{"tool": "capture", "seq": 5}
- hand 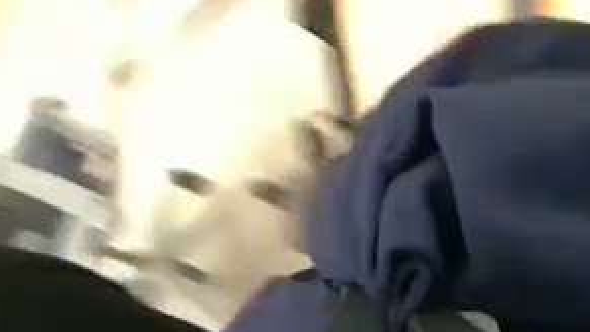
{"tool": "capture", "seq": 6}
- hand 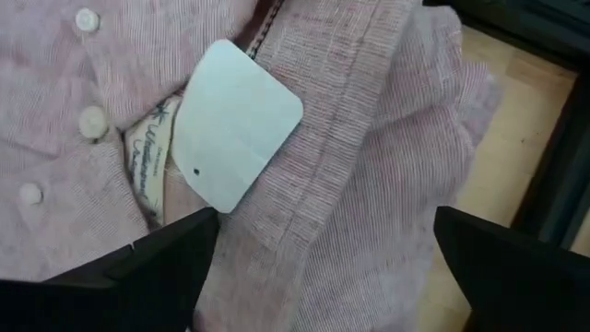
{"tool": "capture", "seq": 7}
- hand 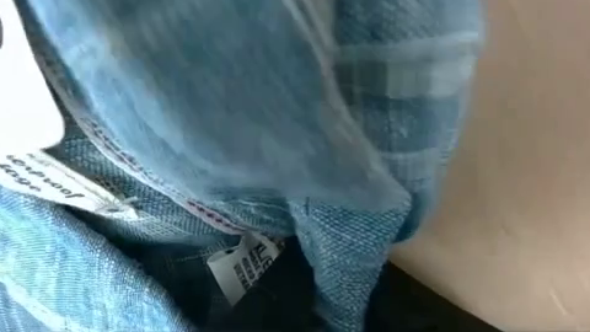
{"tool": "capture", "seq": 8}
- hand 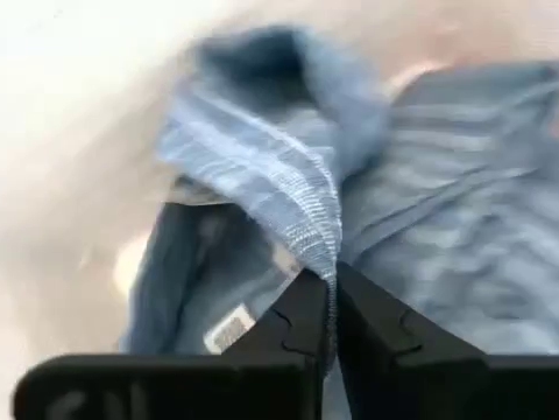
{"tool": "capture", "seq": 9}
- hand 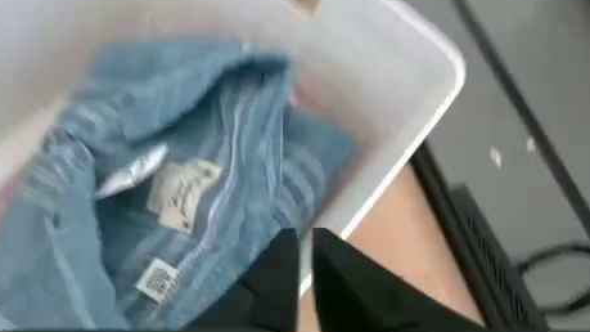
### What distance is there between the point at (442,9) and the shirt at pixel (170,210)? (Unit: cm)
Around 195 cm.

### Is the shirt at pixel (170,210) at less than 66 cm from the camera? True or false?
True.

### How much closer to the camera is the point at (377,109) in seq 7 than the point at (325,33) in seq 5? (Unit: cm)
38 cm.

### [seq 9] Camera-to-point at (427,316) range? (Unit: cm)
Around 6 cm.

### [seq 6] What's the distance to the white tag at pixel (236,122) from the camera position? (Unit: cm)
Around 9 cm.

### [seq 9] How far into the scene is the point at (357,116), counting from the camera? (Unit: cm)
Around 31 cm.

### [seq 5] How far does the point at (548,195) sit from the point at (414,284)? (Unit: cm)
Around 3 cm.

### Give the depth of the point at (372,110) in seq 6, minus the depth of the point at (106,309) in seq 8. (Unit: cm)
-20 cm.

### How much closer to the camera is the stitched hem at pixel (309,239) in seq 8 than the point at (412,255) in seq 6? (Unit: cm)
2 cm.

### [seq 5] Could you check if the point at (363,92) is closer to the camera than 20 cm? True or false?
False.

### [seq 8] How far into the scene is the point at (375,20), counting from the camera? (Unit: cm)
Around 26 cm.

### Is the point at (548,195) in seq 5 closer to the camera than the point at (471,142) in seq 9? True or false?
True.

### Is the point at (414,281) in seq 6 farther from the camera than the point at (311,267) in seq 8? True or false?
True.

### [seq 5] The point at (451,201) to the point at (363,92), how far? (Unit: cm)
Around 31 cm.

